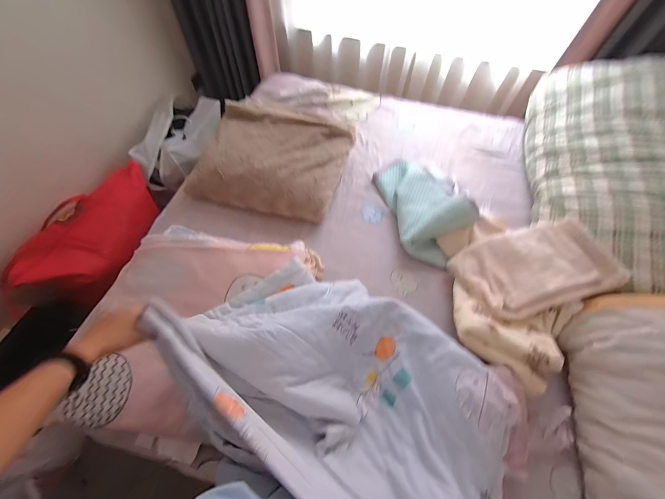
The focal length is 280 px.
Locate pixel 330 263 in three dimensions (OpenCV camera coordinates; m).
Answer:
(-0.008, 0.053, 1.054)

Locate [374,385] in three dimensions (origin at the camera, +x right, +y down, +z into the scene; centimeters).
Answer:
(11.4, 37.3, 77.1)

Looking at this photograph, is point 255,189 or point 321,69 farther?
point 321,69

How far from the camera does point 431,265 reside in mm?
1032

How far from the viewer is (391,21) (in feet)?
5.277

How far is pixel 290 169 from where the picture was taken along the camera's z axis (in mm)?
1115

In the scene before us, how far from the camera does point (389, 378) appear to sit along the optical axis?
752 mm

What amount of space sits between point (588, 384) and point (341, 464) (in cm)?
73.5

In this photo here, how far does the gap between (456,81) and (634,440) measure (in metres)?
1.823

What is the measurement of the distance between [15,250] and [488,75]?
2.508 meters

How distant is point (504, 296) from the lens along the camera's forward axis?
2.912ft

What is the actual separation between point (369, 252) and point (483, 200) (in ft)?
2.046

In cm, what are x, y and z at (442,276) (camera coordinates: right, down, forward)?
(39.5, 9.6, 101.3)

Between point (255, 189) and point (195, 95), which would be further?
point (195, 95)

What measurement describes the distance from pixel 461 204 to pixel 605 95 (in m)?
0.767

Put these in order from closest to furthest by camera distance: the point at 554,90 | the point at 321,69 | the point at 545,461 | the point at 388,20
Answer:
the point at 545,461 < the point at 554,90 < the point at 388,20 < the point at 321,69

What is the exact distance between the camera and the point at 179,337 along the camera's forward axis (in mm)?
525

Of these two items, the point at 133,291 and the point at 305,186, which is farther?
the point at 305,186

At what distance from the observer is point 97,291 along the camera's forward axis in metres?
1.263

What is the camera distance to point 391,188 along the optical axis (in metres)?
1.204

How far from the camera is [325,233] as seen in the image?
1133mm

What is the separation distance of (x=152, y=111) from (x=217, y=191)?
0.874 meters

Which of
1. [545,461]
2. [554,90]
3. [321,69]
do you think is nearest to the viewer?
[545,461]
